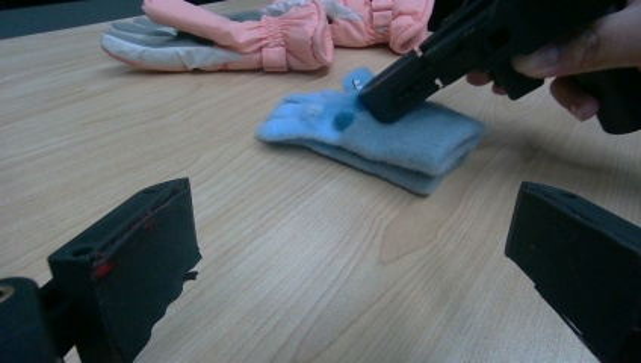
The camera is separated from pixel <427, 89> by 7 in.
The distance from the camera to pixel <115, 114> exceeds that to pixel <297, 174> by 2 in.
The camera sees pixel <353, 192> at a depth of 7 in.
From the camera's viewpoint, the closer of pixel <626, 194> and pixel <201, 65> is pixel <626, 194>.
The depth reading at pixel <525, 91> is 7 in.
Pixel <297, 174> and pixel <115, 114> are 6 in apart.
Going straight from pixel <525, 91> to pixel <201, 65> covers 10 in.
